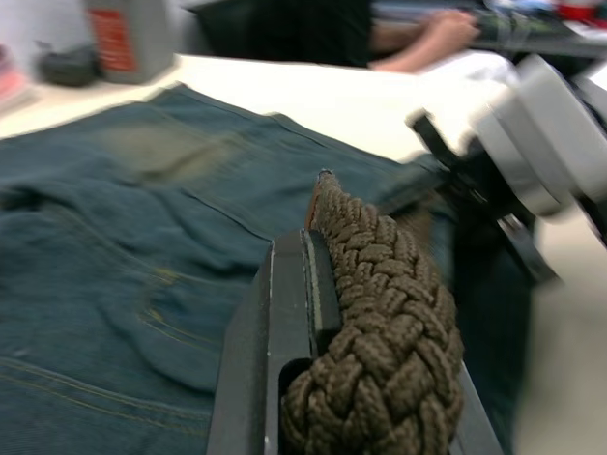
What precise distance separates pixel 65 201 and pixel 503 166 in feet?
1.110

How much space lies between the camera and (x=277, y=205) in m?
0.350

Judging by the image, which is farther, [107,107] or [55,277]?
[107,107]

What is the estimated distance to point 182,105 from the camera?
1.736 feet

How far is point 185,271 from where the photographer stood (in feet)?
0.920

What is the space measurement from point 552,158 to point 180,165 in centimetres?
34.8

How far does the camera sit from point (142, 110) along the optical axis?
0.515 metres

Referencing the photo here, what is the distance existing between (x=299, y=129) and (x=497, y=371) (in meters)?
0.334

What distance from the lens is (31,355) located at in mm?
231

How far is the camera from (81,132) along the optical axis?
466 mm

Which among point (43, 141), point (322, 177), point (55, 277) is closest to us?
point (322, 177)

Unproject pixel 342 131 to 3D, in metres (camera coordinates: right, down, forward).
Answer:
(0.050, -0.124, 0.492)

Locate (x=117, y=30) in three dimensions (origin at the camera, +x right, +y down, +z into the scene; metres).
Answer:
(-0.286, -0.303, 0.578)

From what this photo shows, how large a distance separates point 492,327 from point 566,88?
0.170 m

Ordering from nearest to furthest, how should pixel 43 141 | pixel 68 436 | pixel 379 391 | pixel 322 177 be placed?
1. pixel 379 391
2. pixel 322 177
3. pixel 68 436
4. pixel 43 141

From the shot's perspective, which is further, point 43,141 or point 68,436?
point 43,141

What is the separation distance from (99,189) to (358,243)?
342 millimetres

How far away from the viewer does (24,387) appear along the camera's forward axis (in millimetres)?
215

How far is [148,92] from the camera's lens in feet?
1.972

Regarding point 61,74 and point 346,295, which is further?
point 61,74

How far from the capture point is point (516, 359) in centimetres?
23.5

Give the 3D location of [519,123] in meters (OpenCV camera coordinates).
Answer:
(0.080, -0.039, 0.141)

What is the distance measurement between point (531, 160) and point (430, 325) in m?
0.111
